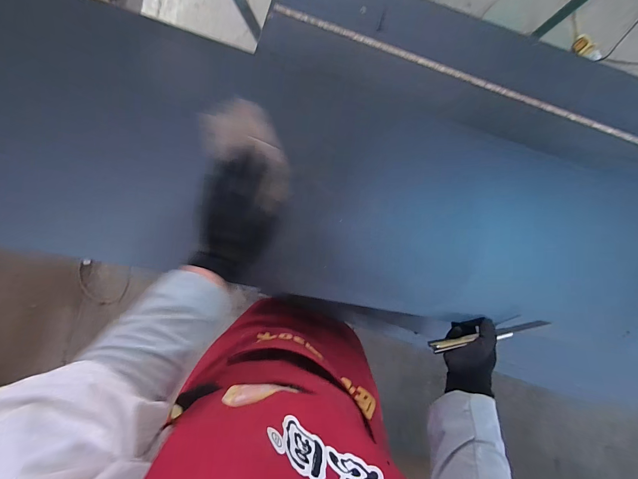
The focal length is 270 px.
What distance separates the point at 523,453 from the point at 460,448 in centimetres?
183.9

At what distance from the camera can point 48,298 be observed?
1278 millimetres

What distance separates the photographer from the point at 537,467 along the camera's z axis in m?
1.53

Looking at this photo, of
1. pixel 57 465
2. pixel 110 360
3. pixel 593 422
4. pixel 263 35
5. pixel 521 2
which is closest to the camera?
pixel 57 465

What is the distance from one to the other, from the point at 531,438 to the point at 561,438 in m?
0.14

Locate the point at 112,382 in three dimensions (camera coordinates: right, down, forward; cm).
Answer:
(-18.6, 12.8, 24.7)

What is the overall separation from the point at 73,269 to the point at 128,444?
1.42m

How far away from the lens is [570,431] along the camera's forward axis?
1384 mm

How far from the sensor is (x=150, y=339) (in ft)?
0.94

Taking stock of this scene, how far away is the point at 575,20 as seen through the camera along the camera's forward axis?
1133 mm

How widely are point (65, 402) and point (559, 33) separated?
6.043ft

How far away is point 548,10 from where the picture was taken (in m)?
1.04

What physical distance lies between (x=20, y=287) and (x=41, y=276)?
0.317ft

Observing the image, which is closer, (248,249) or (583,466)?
(248,249)

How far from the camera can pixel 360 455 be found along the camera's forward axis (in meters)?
0.26

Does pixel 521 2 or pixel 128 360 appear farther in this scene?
pixel 521 2

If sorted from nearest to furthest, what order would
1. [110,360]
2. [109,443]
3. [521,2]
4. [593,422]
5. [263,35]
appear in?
[109,443] → [110,360] → [263,35] → [521,2] → [593,422]

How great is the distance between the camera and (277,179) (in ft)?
1.29

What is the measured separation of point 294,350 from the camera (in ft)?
1.59

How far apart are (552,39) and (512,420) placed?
195.5 cm

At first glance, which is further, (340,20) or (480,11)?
(480,11)

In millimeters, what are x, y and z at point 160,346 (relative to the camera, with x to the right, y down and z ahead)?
(-166, 112, 287)

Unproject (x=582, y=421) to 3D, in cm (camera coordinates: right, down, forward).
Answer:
(126.1, 87.2, 131.1)
